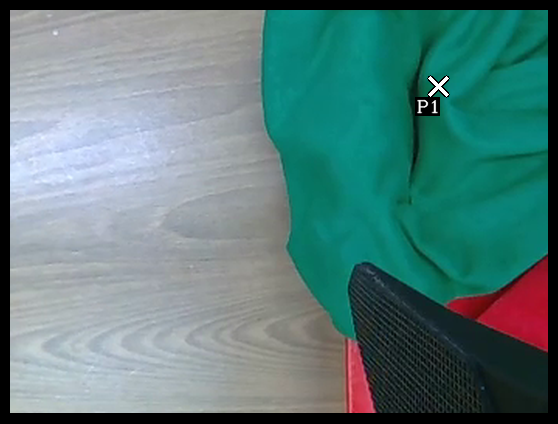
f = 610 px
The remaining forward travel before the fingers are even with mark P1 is 121 mm.
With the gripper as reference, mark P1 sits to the right.
